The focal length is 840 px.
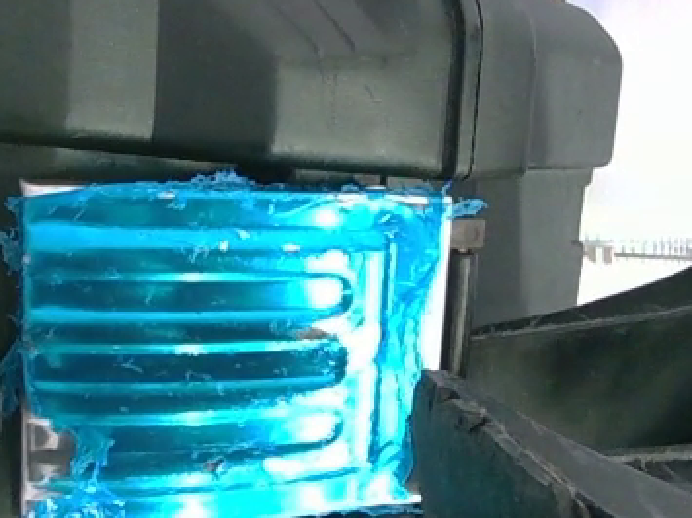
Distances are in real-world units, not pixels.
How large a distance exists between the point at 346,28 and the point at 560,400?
11.0cm

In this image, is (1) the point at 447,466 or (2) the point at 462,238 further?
(2) the point at 462,238

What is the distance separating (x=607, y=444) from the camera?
0.752 feet

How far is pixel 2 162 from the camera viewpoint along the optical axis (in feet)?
0.465

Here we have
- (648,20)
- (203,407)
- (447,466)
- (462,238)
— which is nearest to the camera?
(447,466)

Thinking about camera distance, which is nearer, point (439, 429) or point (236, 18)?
point (439, 429)

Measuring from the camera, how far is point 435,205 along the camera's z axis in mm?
175

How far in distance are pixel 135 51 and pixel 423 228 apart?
0.066m

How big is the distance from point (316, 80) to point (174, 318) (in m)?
0.053

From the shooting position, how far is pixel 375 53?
0.564 ft

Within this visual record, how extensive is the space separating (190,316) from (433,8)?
8.4 centimetres

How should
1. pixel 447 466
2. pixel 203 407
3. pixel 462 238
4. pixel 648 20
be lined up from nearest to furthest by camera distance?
pixel 447 466 < pixel 203 407 < pixel 462 238 < pixel 648 20

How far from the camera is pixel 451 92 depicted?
0.604 feet

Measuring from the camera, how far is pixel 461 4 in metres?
0.183

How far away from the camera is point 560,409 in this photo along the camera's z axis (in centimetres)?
22.2

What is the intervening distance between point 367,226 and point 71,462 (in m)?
0.071

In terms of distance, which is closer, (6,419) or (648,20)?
(6,419)

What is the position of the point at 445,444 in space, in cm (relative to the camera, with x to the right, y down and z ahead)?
(1.4, 2.8, 12.7)

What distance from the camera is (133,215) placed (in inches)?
5.70

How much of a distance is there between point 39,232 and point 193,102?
37 mm

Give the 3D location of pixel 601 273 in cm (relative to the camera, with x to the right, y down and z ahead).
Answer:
(19.7, 1.2, 70.0)

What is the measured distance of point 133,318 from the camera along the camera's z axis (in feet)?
0.484

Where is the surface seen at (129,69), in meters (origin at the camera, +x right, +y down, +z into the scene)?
(-0.039, -0.034, 0.148)
